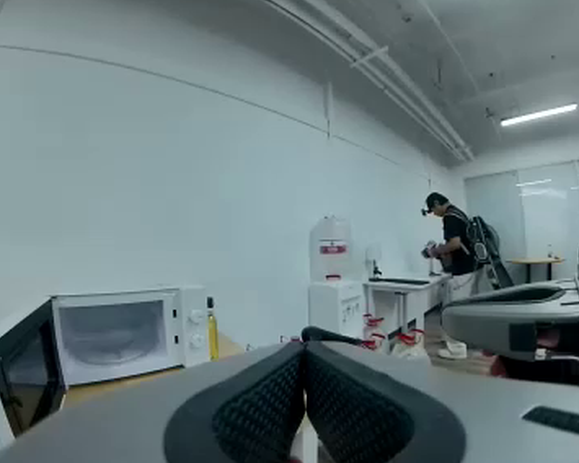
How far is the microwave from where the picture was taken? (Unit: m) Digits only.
0.74
